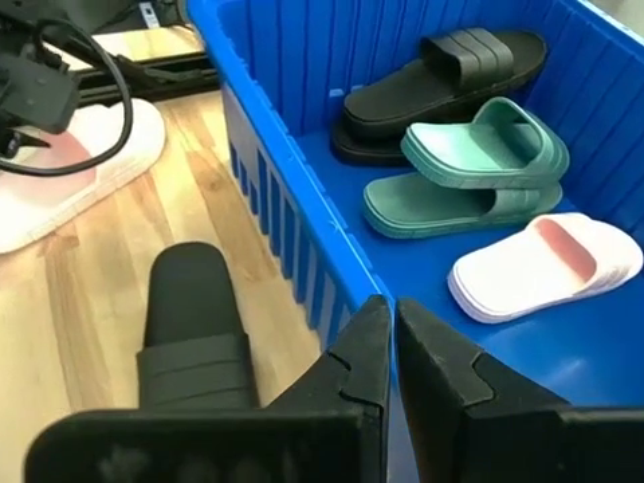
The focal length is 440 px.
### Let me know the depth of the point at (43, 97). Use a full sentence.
The camera sees the point at (43, 97) at a depth of 15.1 inches.

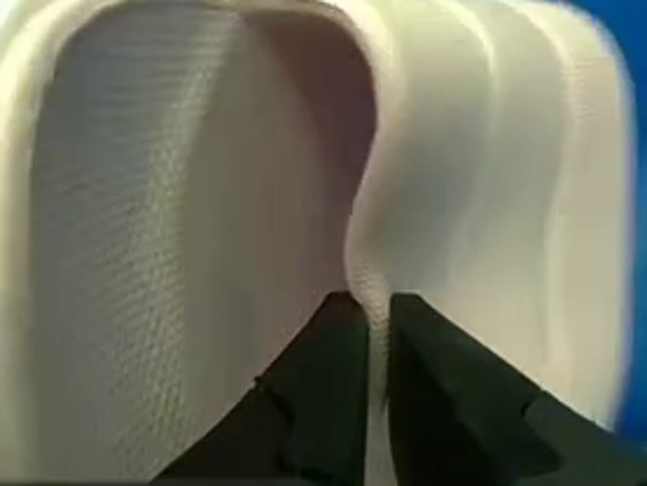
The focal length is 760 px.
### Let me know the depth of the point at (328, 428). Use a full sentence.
The camera sees the point at (328, 428) at a depth of 2.6 inches.

